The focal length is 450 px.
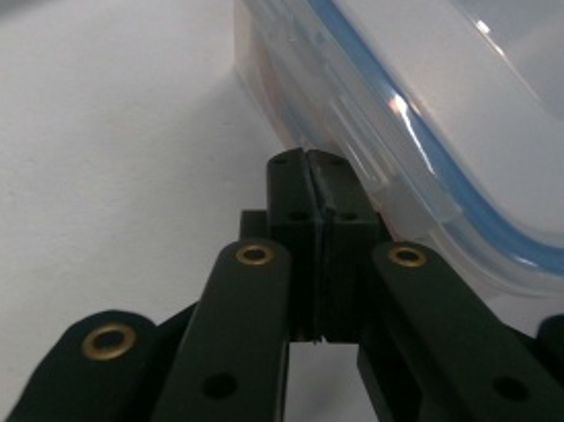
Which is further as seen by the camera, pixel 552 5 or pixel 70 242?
pixel 552 5

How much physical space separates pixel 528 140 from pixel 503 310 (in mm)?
70

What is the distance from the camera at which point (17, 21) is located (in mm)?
160

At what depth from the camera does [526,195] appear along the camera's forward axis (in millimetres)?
149

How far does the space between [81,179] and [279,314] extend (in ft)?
0.33

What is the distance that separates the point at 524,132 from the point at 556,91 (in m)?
0.03

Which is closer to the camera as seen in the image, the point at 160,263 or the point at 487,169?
the point at 160,263

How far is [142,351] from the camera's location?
0.06 meters

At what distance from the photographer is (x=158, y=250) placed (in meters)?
0.13

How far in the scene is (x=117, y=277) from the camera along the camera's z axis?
0.13 metres

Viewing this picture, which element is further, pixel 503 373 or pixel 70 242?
pixel 70 242

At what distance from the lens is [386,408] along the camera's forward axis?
0.07 metres

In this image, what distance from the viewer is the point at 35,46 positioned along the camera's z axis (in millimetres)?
157

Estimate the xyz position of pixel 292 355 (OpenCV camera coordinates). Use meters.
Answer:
(0.003, 0.040, 0.124)

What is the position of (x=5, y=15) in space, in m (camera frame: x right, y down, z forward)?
(-0.103, -0.073, 0.161)

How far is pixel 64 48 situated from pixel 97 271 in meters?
0.09

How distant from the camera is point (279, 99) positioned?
13.7 cm

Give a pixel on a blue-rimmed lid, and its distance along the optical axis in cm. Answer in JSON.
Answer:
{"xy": [497, 85], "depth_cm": 17.2}
